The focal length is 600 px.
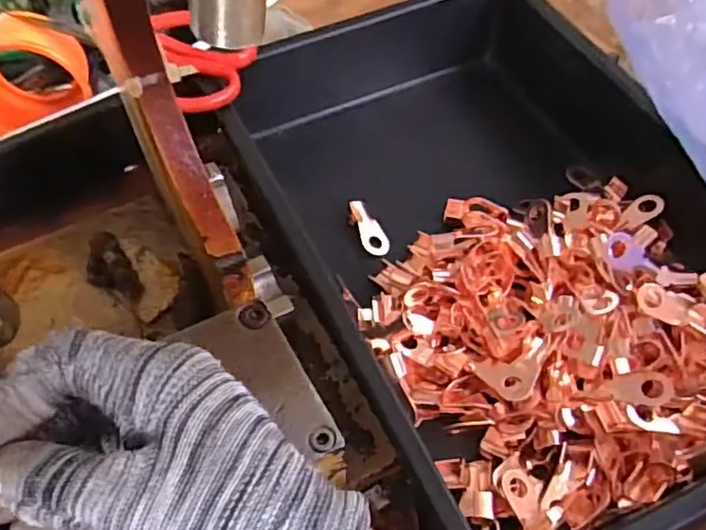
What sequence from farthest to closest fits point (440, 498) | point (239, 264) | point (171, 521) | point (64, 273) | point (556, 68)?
point (556, 68)
point (64, 273)
point (239, 264)
point (440, 498)
point (171, 521)

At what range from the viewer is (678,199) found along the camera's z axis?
15.60 inches

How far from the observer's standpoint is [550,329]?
13.31 inches

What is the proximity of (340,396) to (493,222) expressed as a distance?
0.502 ft

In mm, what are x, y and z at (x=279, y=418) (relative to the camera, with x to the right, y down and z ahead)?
(-32, 67, 247)

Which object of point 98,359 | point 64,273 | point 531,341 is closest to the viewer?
point 98,359

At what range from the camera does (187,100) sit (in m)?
0.383

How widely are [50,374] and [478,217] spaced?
288 millimetres

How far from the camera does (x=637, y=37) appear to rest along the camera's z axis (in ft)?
1.330

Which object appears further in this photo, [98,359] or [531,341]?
[531,341]

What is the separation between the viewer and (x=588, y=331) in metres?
0.331

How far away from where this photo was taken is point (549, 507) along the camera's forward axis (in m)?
0.284

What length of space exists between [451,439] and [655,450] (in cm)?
9.8

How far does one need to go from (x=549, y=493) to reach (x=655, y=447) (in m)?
0.056

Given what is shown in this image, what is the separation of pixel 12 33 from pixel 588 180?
1.293ft

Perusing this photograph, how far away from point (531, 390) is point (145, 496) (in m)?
0.218

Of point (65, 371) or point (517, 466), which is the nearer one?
point (65, 371)

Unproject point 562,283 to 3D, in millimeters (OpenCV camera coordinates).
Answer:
(122, 15, 363)

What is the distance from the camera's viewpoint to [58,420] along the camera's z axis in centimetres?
19.2

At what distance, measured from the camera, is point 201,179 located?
0.935ft

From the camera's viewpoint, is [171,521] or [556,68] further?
[556,68]

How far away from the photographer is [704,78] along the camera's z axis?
0.371m

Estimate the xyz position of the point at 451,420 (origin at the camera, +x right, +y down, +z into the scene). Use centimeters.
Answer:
(5.2, 8.6, 31.8)
